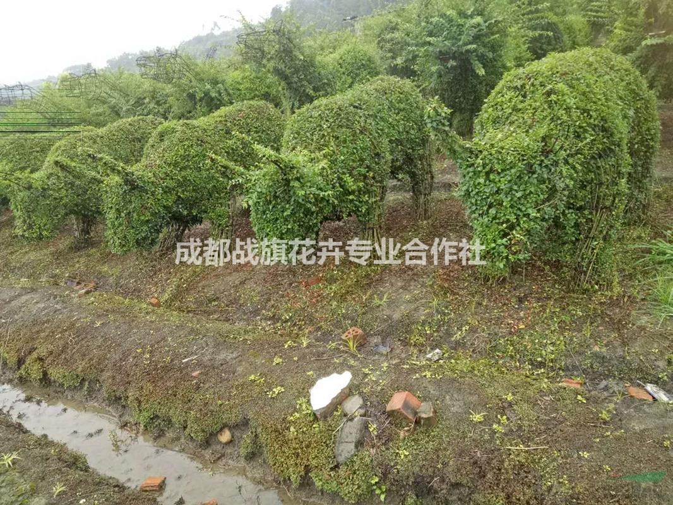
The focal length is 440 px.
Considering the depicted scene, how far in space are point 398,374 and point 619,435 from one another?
2.22m

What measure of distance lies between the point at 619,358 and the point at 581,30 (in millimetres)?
16084

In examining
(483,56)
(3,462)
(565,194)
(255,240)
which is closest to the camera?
(3,462)

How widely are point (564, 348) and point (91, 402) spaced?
20.6ft

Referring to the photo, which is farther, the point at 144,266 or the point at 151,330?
the point at 144,266

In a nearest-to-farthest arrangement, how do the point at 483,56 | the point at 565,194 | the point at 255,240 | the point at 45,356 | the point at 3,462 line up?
the point at 3,462
the point at 565,194
the point at 45,356
the point at 255,240
the point at 483,56

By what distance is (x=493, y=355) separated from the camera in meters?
5.50

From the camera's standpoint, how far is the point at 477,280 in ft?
21.6

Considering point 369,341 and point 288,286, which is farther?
point 288,286

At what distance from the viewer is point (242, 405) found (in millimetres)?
5086

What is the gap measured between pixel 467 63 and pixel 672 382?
8888mm

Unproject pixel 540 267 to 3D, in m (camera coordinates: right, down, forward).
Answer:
(3.08, 0.23, 6.64)

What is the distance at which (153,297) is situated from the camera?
8320 mm

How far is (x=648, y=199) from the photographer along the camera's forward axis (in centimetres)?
757

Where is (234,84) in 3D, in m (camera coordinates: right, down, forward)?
(-3.11, -5.11, 13.43)

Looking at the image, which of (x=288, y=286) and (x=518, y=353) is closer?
(x=518, y=353)

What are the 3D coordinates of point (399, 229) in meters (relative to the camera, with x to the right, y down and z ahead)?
(1.27, -0.46, 8.84)

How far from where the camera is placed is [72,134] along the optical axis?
11.5m

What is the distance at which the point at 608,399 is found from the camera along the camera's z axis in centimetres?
465

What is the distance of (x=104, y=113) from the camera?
50.3 ft

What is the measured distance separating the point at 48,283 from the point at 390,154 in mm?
8019

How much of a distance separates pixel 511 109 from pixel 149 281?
288 inches

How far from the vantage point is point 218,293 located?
26.1 feet
